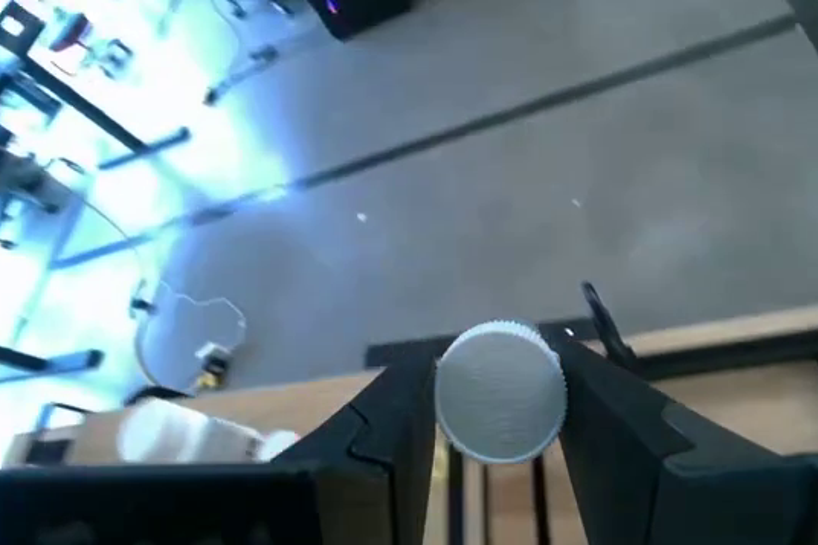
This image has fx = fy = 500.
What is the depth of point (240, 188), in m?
2.399
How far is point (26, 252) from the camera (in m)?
3.040
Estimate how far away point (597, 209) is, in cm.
151.5
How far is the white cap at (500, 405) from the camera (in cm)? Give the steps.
Actual size ≈ 2.7 cm
Edges: (500, 321), (500, 463)
Apparent size = 463 - 321 = 142 px
Depth = focal length · actual size / apparent size = 500 · 2.7 / 142 = 9.5 cm
